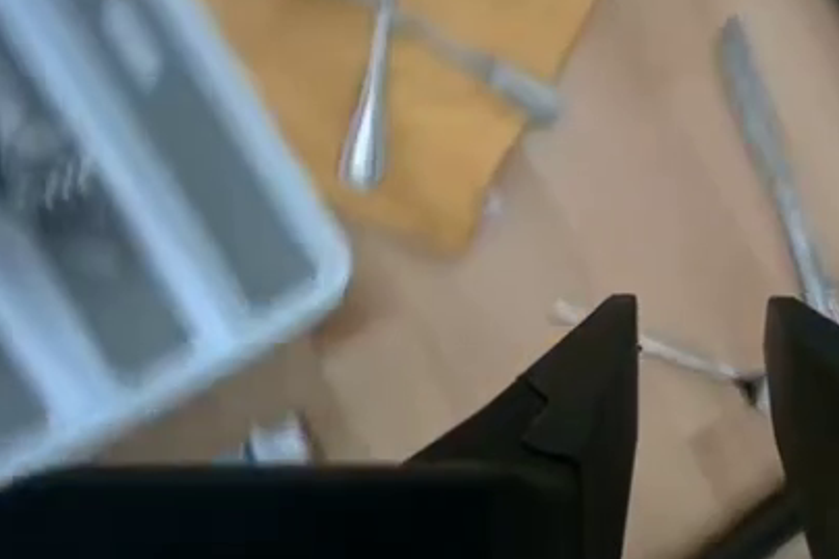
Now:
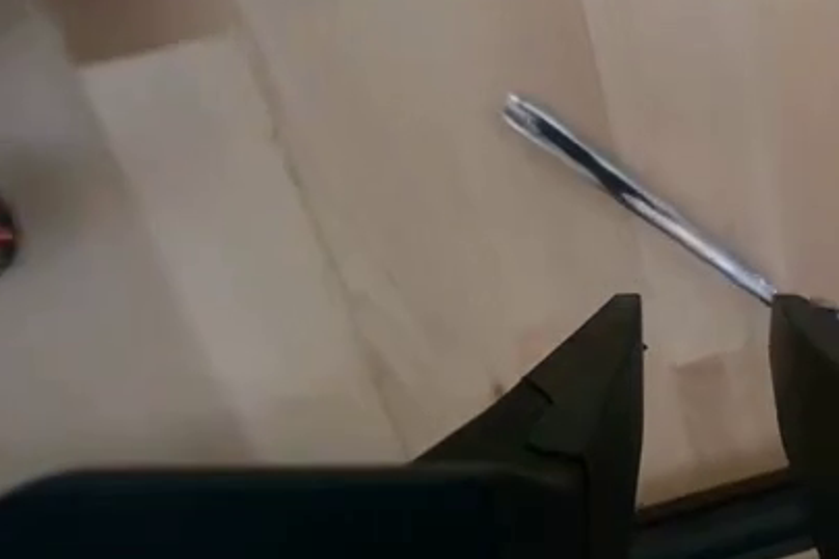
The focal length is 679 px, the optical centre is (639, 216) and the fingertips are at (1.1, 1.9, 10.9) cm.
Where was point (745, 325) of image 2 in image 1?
[719, 400]
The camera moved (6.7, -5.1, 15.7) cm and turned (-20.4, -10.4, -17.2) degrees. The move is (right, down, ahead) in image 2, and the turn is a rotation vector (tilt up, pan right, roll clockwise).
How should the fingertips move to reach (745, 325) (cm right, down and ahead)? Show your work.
Match in image 1: (719, 400)
Lens distortion: small
Without the rotation = (719, 400) rotated by (20.4, 10.4, 17.2) degrees = (819, 192)
Shift in y = 192 − 325 = -133 px
Pixels from centre = 192 − 216 = -24 px
Depth = (focal length × move down − pixels from centre × move ahead) ÷ shift = (679 × (-5.1) − (-24) × 15.7) ÷ (-133) = (-3462.9 − (-376.8)) ÷ (-133) = -3086.1 ÷ (-133) = 23.2 cm
Right of the camera = (x − centre x) × depth ÷ focal length = (745 − 639) × 23.2 ÷ 679 = 3.6 cm
Down from the camera = (y − centre y) × depth ÷ focal length = (325 − 216) × 23.2 ÷ 679 = 3.7 cm
Offset = (right, down, depth) − fingertips = (3.6, 3.7, 23.2) − (1.1, 1.9, 10.9) = (2.5, 1.8, 12.3) cm
Between the fingers? no
